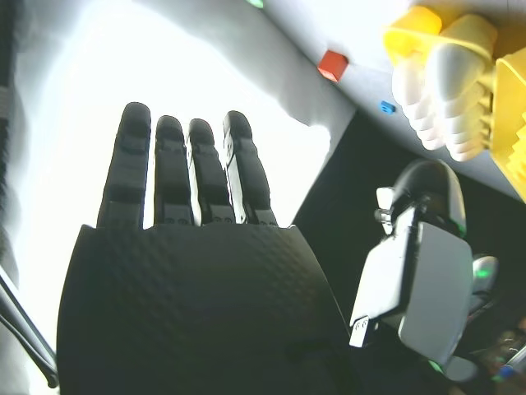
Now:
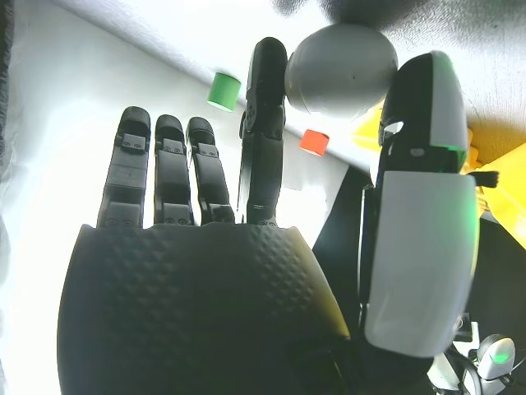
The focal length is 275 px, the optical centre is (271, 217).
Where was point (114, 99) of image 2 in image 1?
out of view
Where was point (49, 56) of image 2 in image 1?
out of view
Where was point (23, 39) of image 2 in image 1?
out of view
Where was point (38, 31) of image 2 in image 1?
out of view
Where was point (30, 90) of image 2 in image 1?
out of view
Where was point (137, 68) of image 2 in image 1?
out of view
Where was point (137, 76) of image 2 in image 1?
out of view
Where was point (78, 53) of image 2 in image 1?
out of view
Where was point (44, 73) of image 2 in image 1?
out of view
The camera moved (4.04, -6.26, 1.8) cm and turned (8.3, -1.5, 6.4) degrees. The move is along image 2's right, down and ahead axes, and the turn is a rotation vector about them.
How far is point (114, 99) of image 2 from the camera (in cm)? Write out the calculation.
Same point in image 1: out of view, so can't triangulate
Depth by eye ≈ 37.0 cm
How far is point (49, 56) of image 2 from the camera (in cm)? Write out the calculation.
Same point in image 1: out of view, so can't triangulate
Depth by eye ≈ 31.9 cm
